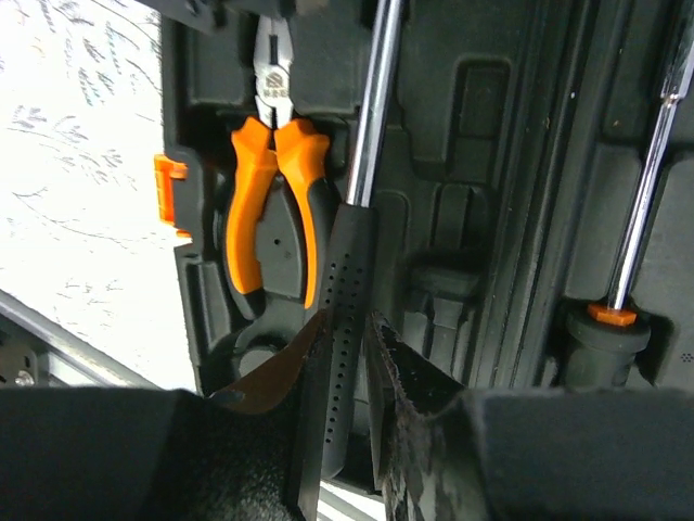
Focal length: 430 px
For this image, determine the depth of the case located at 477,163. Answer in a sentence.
The case located at 477,163 lies at roughly 14.7 cm from the camera.

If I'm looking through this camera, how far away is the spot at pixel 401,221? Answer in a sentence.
Seen from the camera, the spot at pixel 401,221 lies at a depth of 17.6 cm.

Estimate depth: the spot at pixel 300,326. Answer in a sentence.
The distance between the lens and the spot at pixel 300,326 is 21.0 cm.

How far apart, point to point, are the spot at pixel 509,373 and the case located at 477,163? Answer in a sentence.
Between the spot at pixel 509,373 and the case located at 477,163, the distance is 7.7 cm.

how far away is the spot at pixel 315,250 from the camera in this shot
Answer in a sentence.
Along the camera's viewing axis, the spot at pixel 315,250 is 17.4 cm out.

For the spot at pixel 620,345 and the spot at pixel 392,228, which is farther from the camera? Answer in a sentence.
Of the pair the spot at pixel 620,345 and the spot at pixel 392,228, the one farther out is the spot at pixel 392,228.

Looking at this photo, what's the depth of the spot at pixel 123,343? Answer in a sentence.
From where the picture was taken, the spot at pixel 123,343 is about 28.8 cm away.

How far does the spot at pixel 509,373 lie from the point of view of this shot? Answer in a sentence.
The distance between the lens and the spot at pixel 509,373 is 15.5 cm.

